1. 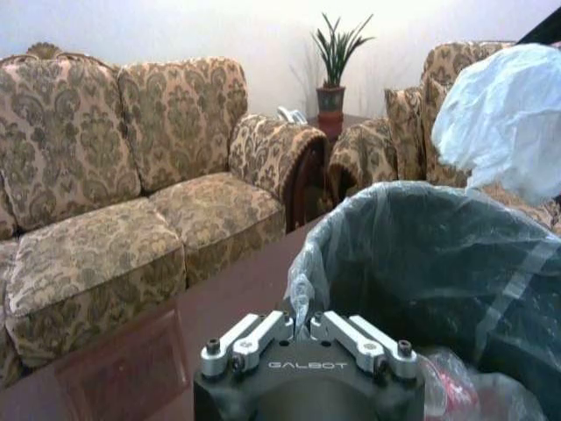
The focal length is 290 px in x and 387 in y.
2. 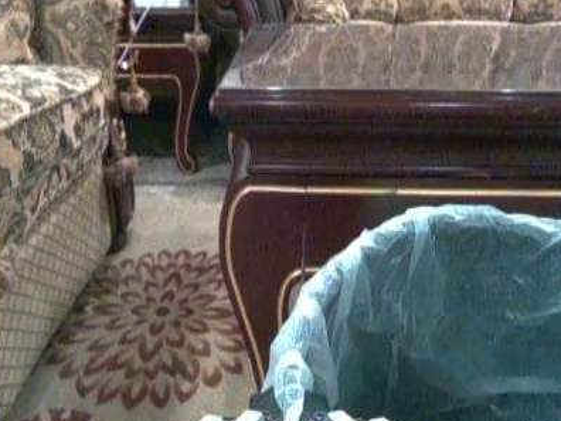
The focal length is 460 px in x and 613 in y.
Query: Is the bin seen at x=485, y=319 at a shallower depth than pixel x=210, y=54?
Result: yes
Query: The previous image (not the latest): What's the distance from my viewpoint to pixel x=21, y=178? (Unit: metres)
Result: around 1.30 m
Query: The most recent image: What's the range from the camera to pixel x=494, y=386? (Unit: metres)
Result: around 0.26 m
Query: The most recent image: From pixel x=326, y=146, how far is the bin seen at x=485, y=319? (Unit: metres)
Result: around 0.39 m
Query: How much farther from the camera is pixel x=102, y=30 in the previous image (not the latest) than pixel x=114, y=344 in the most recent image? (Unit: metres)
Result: 0.56 m
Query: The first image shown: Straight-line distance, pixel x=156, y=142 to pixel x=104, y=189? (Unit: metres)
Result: around 0.32 m
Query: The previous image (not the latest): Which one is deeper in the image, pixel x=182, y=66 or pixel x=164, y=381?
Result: pixel x=182, y=66
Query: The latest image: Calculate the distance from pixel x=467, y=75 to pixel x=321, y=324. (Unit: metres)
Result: around 0.54 m
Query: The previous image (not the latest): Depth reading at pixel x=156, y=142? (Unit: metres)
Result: around 1.61 m
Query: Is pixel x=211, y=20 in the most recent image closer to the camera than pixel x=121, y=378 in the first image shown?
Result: no
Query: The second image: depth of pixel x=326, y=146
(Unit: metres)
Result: around 0.62 m
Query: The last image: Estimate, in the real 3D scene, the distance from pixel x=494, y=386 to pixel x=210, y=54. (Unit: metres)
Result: around 1.70 m
